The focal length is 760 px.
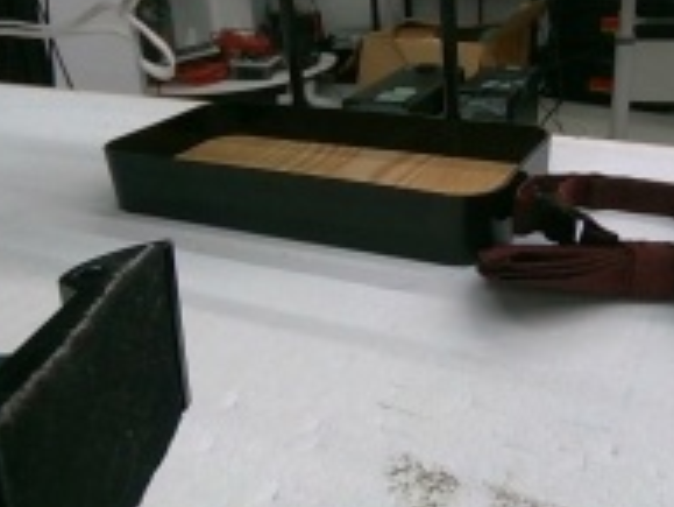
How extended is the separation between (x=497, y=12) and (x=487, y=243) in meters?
2.819

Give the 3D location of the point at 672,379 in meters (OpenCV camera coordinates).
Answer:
(0.099, 0.037, 0.216)

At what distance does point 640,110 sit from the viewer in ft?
8.839

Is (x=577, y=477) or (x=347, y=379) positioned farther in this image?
(x=347, y=379)

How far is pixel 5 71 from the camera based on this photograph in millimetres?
1463

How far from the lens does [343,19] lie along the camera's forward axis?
3.361 metres

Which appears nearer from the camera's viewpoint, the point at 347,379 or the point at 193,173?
the point at 347,379

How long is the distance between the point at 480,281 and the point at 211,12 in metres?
2.929

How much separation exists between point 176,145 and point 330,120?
83 mm

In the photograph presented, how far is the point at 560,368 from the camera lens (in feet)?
0.743

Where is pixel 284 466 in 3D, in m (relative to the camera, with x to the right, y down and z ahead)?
(-0.013, 0.055, 0.200)

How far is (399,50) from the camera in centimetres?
266.7

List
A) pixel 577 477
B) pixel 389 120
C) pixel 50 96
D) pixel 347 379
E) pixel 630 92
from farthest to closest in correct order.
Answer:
pixel 630 92, pixel 50 96, pixel 389 120, pixel 347 379, pixel 577 477

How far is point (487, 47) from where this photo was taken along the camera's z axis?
235.5 cm

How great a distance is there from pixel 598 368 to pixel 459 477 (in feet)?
0.209

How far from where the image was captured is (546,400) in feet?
0.700

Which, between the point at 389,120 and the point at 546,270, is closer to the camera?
the point at 546,270

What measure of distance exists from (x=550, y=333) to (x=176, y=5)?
307.2 centimetres

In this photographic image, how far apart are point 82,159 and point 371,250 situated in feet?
0.748

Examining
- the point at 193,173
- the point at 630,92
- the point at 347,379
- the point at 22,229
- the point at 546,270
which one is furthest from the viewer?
the point at 630,92

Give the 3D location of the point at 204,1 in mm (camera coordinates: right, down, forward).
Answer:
(-507, -976, 2996)

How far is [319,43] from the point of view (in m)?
3.234

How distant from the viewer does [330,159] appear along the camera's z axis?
15.51 inches
